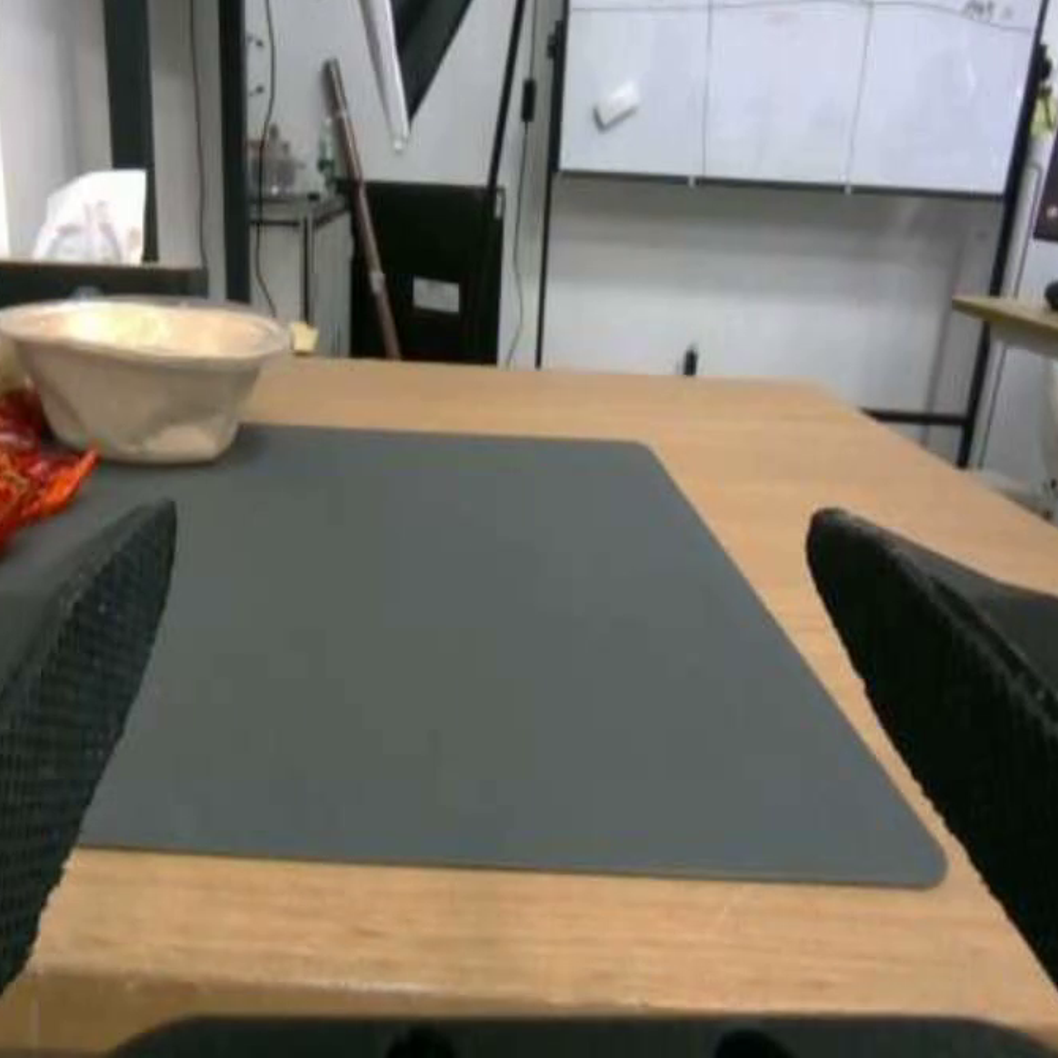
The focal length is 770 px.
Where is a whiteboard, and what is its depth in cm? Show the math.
Pixel: (777, 51)
Edges: (568, 36), (1029, 57)
Span in pixels = sqrt((1029 - 568)^2 + (57 - 36)^2) = 461 px
Physical span ≈ 145.4 cm
Distance from the camera = focal length * physical span / span in pixels = 770 * 145.4 / 461 = 242.9 cm
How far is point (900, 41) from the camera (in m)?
2.368
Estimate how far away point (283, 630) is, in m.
0.361
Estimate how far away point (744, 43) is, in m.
2.385
